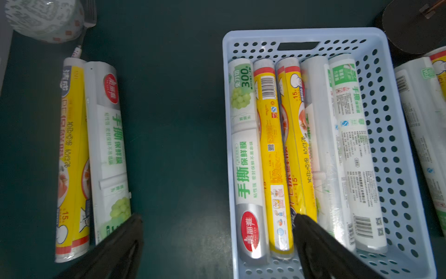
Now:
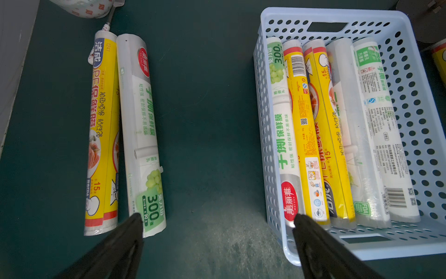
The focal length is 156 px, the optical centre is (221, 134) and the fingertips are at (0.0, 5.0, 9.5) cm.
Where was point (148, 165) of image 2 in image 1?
[113, 195]
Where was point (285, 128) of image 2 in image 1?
[249, 157]
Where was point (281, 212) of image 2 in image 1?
[235, 246]
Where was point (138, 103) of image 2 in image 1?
[104, 133]
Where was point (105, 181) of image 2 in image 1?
[73, 210]
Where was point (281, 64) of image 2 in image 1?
[249, 87]
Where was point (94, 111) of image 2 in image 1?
[62, 142]
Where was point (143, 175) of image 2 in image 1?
[107, 205]
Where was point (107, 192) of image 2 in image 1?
[75, 220]
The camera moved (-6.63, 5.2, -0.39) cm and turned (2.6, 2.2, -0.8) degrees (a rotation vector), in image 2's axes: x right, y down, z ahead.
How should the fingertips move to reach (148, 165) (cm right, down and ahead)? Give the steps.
Match in image 1: (113, 195)
Lens distortion: small
Corrected for the turn = (113, 195) rotated by (-2.6, -2.2, 0.8) degrees = (101, 204)
Parallax in x = 101 - 148 = -47 px
Pixels from centre = 101 - 221 = -120 px
Depth = (focal length * move right - pixels from centre * move ahead) / parallax = (156 * (-6.63) - (-120) * (-0.39)) / (-47) = (-1034.28 - 46.8) / (-47) = -1081.08 / (-47) = 23.0 cm
Right of the camera ≈ -10.6 cm
Down from the camera ≈ 4.2 cm
From the fingertips = (right, down, depth) - fingertips = (-10.6, 4.2, 23.0) - (0.0, 5.0, 9.5) = (-10.6, -0.8, 13.5) cm
Between the fingers? no
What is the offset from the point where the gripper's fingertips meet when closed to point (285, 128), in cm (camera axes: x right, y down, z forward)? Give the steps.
Match in image 1: (249, 157)
Lens distortion: small
Corrected for the turn = (249, 157) rotated by (-2.6, -2.2, 0.8) degrees = (243, 164)
Parallax in x = 243 - 285 = -42 px
Pixels from centre = 243 - 221 = 22 px
Depth = (focal length * move right - pixels from centre * move ahead) / parallax = (156 * (-6.63) - 22 * (-0.39)) / (-42) = (-1034.28 - (-8.58)) / (-42) = -1025.7 / (-42) = 24.4 cm
Right of the camera = (x - centre x) * depth / focal length = (285 - 221) * 24.4 / 156 = 10.0 cm
Down from the camera = (y - centre y) * depth / focal length = (128 - 134) * 24.4 / 156 = -0.9 cm
From the fingertips = (right, down, depth) - fingertips = (10.0, -0.9, 24.4) - (0.0, 5.0, 9.5) = (10.0, -5.9, 14.9) cm
Between the fingers? no
